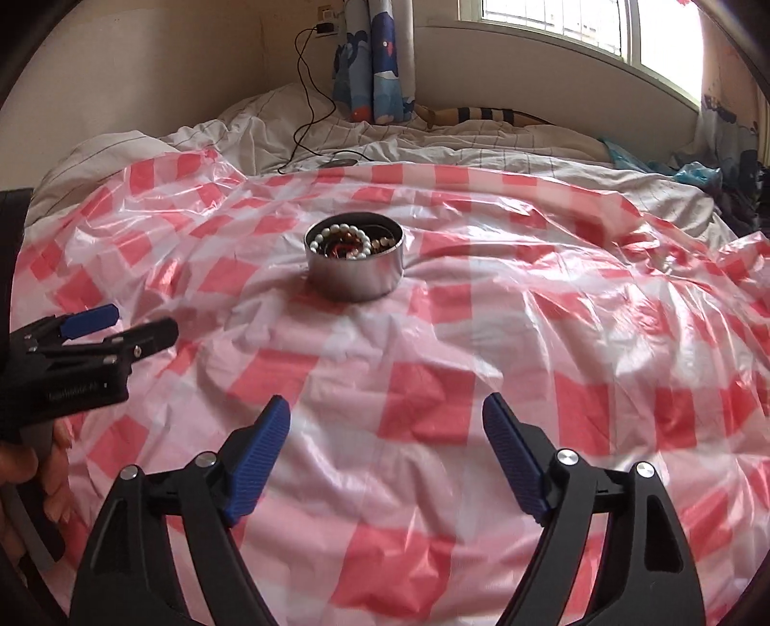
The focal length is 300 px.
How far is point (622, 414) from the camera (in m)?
0.156
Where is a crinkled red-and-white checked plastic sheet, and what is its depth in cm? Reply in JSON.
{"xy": [621, 337], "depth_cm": 19.4}
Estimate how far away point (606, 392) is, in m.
0.168
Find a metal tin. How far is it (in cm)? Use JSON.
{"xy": [373, 277], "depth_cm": 26.4}
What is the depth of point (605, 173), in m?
0.467
